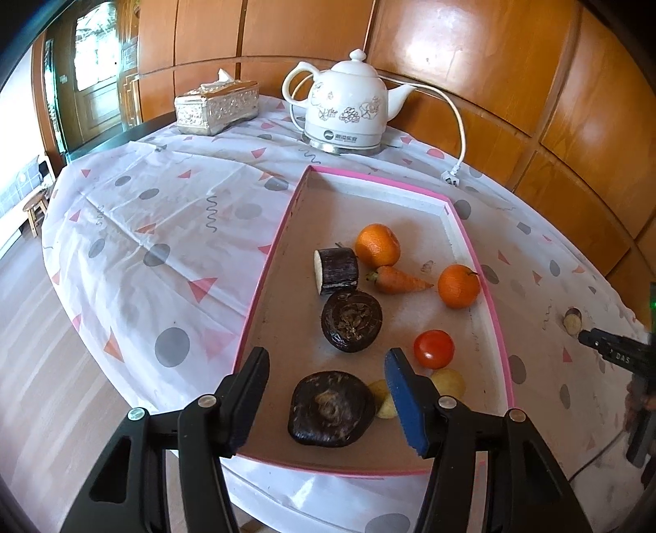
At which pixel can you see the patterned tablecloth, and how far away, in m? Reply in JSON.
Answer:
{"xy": [164, 229], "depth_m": 0.227}

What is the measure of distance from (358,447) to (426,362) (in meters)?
0.074

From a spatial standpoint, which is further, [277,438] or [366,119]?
[366,119]

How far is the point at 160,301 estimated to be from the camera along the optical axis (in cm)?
17.6

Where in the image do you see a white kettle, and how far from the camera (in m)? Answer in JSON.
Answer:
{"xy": [349, 110], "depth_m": 0.330}

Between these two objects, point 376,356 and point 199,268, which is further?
point 199,268

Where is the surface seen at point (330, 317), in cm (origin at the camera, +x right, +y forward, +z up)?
(0.3, 16.6, -2.1)

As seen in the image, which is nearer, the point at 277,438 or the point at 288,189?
the point at 277,438

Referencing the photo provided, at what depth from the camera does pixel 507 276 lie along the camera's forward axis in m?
0.266

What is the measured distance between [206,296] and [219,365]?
60mm

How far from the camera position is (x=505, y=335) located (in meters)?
0.206

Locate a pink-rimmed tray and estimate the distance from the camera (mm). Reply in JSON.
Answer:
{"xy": [270, 264], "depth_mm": 183}

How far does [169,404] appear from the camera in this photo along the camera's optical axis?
0.468ft

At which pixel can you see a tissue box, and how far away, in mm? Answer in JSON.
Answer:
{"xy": [217, 106], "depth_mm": 377}

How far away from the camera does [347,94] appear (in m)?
0.316

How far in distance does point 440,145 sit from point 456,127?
0.192 ft

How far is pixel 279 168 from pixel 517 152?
46.5 centimetres

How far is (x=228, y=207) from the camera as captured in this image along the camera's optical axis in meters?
0.263

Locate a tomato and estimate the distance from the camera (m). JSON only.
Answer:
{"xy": [433, 349], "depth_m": 0.160}

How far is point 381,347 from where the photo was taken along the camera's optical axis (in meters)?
0.179

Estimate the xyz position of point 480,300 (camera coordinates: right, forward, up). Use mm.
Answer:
(141, 199, -14)

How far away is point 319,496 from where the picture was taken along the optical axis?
11.8 cm

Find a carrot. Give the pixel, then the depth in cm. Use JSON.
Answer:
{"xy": [399, 280], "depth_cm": 20.0}
